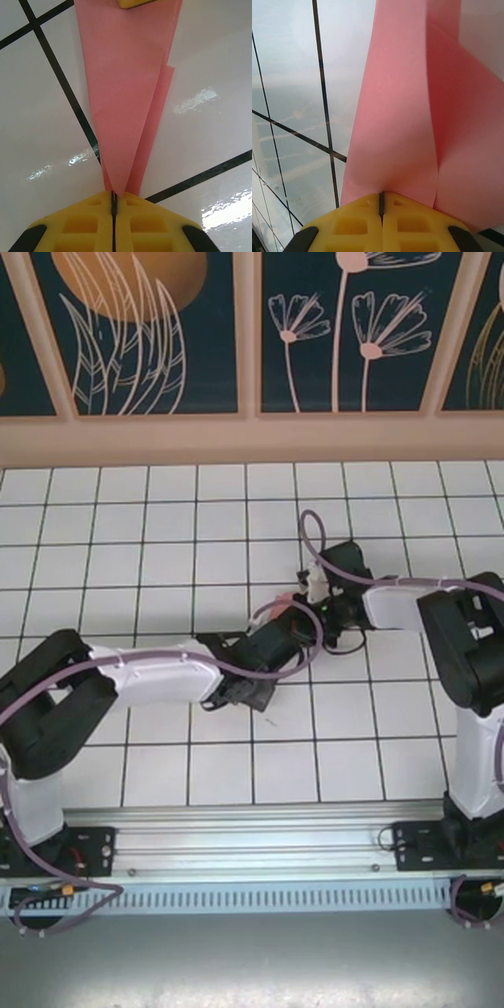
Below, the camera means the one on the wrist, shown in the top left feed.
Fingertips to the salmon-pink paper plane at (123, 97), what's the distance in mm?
About 46 millimeters.

